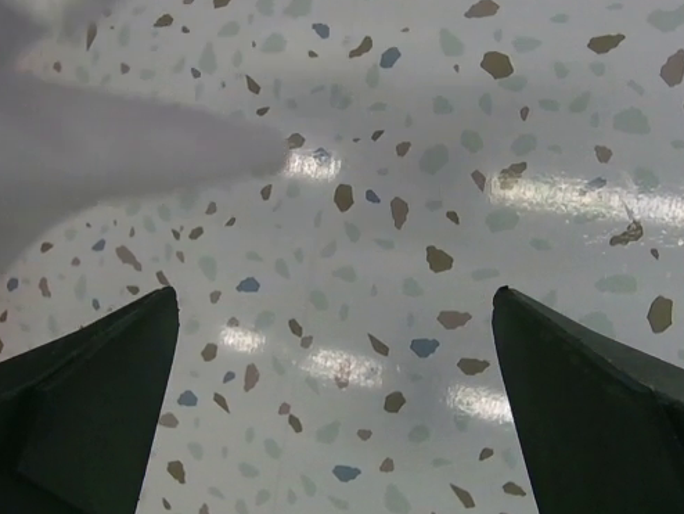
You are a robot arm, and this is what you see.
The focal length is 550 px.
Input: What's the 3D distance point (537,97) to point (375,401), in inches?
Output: 8.6 in.
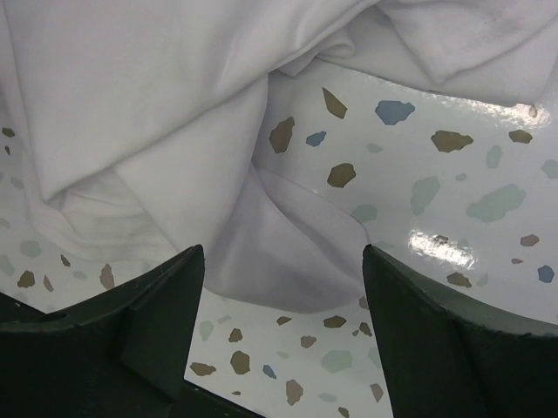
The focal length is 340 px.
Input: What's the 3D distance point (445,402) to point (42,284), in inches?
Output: 11.3 in.
